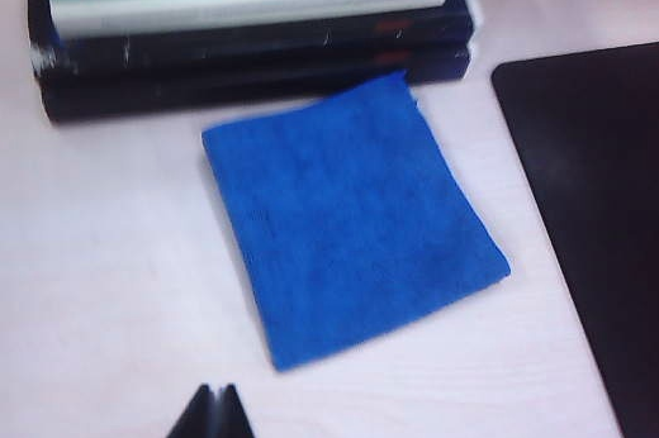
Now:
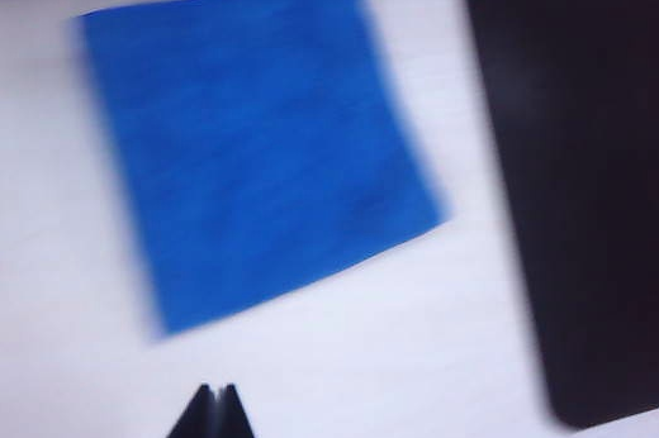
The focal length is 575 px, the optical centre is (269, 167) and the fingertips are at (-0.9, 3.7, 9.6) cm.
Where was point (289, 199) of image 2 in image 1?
[373, 258]
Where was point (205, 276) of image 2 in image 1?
[310, 320]
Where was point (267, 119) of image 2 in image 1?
[350, 197]
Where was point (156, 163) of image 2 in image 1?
[267, 234]
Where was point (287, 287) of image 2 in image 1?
[377, 331]
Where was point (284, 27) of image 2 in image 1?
[357, 128]
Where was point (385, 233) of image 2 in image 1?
[455, 285]
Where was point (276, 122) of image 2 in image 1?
[357, 199]
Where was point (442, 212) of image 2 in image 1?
[503, 266]
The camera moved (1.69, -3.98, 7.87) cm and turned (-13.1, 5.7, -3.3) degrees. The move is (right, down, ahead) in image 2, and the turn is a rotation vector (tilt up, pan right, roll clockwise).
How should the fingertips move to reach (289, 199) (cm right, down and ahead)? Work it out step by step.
Same point in image 1: (373, 258)
Lens distortion: small
Without the rotation = (373, 258) rotated by (13.1, -5.7, 3.3) degrees = (312, 129)
Parallax in y = 129 − 199 = -70 px
Pixels from centre = 129 − 167 = -38 px
Depth = (focal length × move down − pixels from centre × move ahead) / parallax = (575 × (-3.98) − (-38) × 7.87) / (-70) = (-2288.5 − (-299.06)) / (-70) = -1989.44 / (-70) = 28.4 cm
Right of the camera = (x − centre x) × depth / focal length = (289 − 269) × 28.4 / 575 = 1.0 cm
Down from the camera = (y − centre y) × depth / focal length = (199 − 167) × 28.4 / 575 = 1.6 cm
From the fingertips = (right, down, depth) − fingertips = (1.0, 1.6, 28.4) − (-0.9, 3.7, 9.6) = (1.9, -2.1, 18.8) cm
Is that point where the fingertips would close? no
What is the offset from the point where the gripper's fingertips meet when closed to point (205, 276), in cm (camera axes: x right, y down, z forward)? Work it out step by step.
Same point in image 1: (310, 320)
Lens distortion: small
Without the rotation = (310, 320) rotated by (13.1, -5.7, 3.3) degrees = (247, 185)
Parallax in y = 185 − 276 = -91 px
Pixels from centre = 185 − 167 = 18 px
Depth = (focal length × move down − pixels from centre × move ahead) / parallax = (575 × (-3.98) − 18 × 7.87) / (-91) = (-2288.5 − 141.66) / (-91) = -2430.16 / (-91) = 26.7 cm
Right of the camera = (x − centre x) × depth / focal length = (205 − 269) × 26.7 / 575 = -3.0 cm
Down from the camera = (y − centre y) × depth / focal length = (276 − 167) × 26.7 / 575 = 5.1 cm
From the fingertips = (right, down, depth) − fingertips = (-3.0, 5.1, 26.7) − (-0.9, 3.7, 9.6) = (-2.1, 1.4, 17.1) cm
Is that point where the fingertips would close? no
